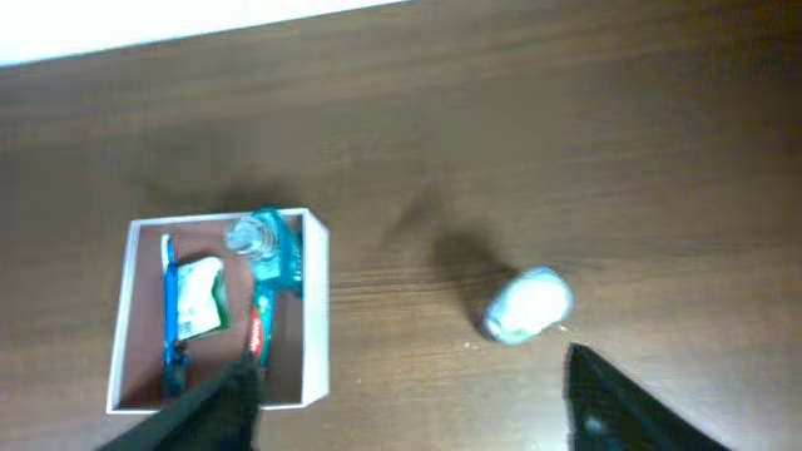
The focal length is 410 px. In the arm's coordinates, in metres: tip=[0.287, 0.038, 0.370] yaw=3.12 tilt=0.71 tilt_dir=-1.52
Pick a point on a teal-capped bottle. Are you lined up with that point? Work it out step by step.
Teal-capped bottle: at (260, 237)
Where the gripper would land if lowered straight down: (420, 348)
Error right in the picture ≈ -0.124 m
Error up in the picture ≈ 0.086 m
Picture right, in the arm's axes = (cos(yaw), sin(yaw)) = (cos(3.12), sin(3.12)) = (-1.000, 0.022)
Picture up, in the arm's axes = (-sin(yaw), cos(yaw)) = (-0.022, -1.000)
Move = error right × picture right + error up × picture up = -0.124 × (-1.000, 0.022) + 0.086 × (-0.022, -1.000) = (0.122, -0.089) m
New position = tip + move = (0.287, 0.038) + (0.122, -0.089) = (0.409, -0.051) m
Distance to move = √(0.122² + (-0.089)²) = 0.151 m
Lined up (within 0.02 m)? 0.151 ≥ 0.02, so no
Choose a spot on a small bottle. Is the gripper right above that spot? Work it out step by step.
Small bottle: at (530, 305)
Where the gripper would land if lowered straight down: (420, 348)
Error right in the picture ≈ 0.086 m
Error up in the picture ≈ 0.035 m
Picture right, in the arm's axes = (cos(yaw), sin(yaw)) = (cos(3.12), sin(3.12)) = (-1.000, 0.022)
Picture up, in the arm's axes = (-sin(yaw), cos(yaw)) = (-0.022, -1.000)
Move = error right × picture right + error up × picture up = 0.086 × (-1.000, 0.022) + 0.035 × (-0.022, -1.000) = (-0.087, -0.033) m
New position = tip + move = (0.287, 0.038) + (-0.087, -0.033) = (0.200, 0.005) m
Distance to move = √((-0.087)² + (-0.033)²) = 0.093 m
Lined up (within 0.02 m)? 0.093 ≥ 0.02, so no
